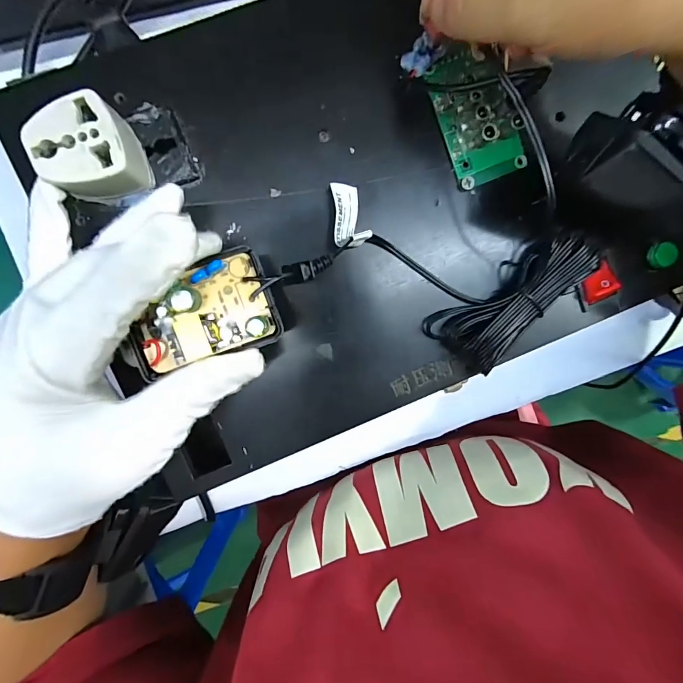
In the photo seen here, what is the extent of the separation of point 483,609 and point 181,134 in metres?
0.275

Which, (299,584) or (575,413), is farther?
(575,413)

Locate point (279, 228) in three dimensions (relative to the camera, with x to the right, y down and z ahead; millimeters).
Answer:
(-34, -62, 209)

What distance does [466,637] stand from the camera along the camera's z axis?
0.184 meters

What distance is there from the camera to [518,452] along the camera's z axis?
24.5cm

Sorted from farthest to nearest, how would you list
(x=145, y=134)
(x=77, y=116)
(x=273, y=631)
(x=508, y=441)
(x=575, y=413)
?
(x=575, y=413) > (x=508, y=441) > (x=273, y=631) > (x=145, y=134) > (x=77, y=116)

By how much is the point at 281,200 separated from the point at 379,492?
19.1 centimetres

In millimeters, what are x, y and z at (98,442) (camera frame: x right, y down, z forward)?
(-89, 37, 144)

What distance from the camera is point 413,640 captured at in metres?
0.193

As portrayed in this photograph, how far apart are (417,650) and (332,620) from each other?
4.5 cm

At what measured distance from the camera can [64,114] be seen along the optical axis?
15.9cm

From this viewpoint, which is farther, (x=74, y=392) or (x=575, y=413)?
(x=575, y=413)

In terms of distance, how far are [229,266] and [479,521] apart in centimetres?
19.1

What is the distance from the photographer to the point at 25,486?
0.142m

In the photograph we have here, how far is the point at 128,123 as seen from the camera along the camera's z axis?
0.188 meters

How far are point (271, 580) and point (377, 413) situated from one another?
0.389 feet

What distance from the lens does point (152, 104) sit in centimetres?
19.0

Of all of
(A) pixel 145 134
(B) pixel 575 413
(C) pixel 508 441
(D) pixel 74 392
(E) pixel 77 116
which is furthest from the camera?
(B) pixel 575 413

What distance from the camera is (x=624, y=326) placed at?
298 mm

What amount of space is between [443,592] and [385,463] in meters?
0.085

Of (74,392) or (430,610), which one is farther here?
(430,610)

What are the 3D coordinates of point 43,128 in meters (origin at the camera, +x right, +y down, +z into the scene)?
(-0.123, -0.088, 0.158)

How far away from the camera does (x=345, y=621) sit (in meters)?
0.206
